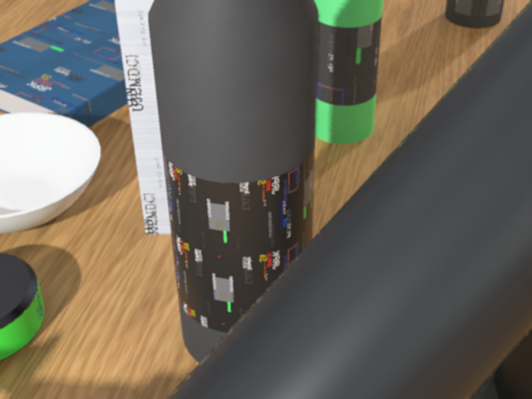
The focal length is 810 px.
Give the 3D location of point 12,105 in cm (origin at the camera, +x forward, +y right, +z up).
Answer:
(78.3, -24.5, 9.0)

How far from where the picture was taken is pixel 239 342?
0.233 m

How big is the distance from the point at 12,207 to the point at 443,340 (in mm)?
517

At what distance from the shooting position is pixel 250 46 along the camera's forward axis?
385mm

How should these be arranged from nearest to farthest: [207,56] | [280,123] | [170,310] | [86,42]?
[207,56], [280,123], [170,310], [86,42]

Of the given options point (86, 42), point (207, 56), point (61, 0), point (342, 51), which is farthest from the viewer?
point (61, 0)

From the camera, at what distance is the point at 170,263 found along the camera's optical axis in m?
0.614

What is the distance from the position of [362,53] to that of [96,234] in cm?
26.7

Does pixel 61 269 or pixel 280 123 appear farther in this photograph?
pixel 61 269

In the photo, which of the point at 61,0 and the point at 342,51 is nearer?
the point at 342,51

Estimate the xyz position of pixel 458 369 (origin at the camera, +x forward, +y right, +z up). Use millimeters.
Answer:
(221, 52, -46)

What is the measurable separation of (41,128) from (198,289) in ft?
0.958

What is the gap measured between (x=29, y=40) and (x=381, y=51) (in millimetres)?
377

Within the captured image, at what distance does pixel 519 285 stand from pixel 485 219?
21 mm

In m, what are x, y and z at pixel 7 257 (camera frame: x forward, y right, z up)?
(0.569, -0.181, -0.040)

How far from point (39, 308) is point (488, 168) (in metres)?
0.404

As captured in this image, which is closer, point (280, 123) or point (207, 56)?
point (207, 56)

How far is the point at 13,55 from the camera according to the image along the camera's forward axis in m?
0.832

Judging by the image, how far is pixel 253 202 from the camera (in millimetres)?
440

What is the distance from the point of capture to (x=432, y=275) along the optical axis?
217mm

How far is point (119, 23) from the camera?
0.533 metres

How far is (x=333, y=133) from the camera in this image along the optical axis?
736 mm

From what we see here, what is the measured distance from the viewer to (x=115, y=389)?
51.9 cm
